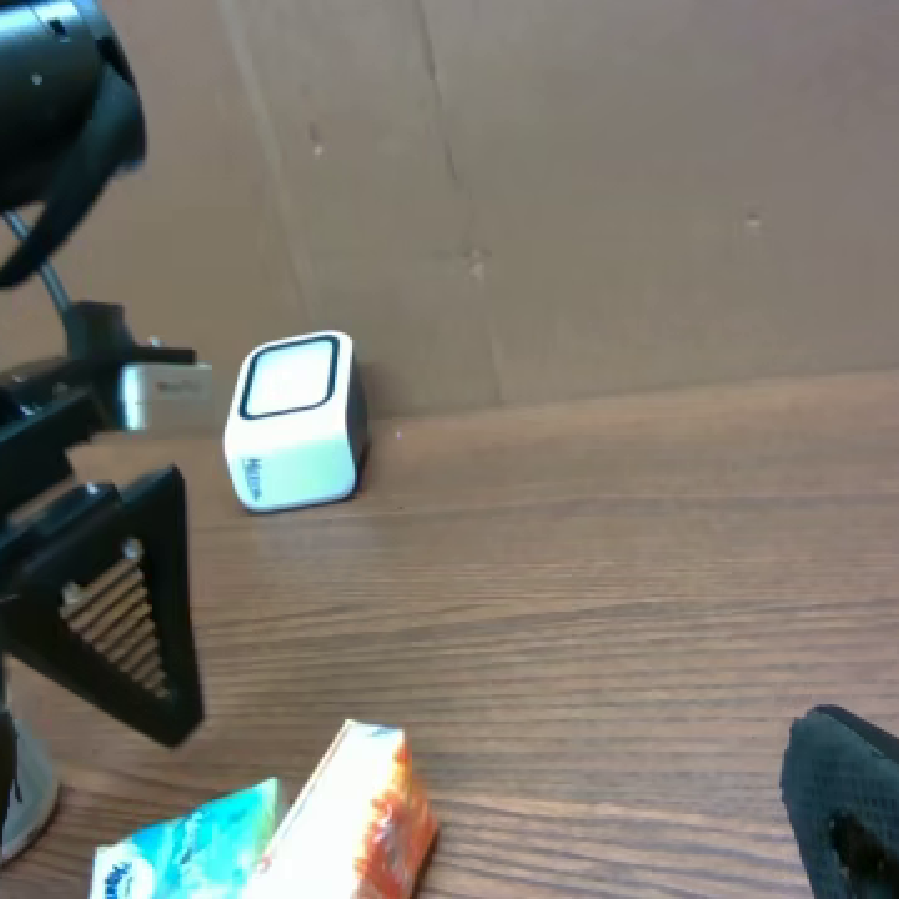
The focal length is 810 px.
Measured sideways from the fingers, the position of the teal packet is 7.5 centimetres to the left.
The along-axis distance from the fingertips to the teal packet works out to 12.5 centimetres.
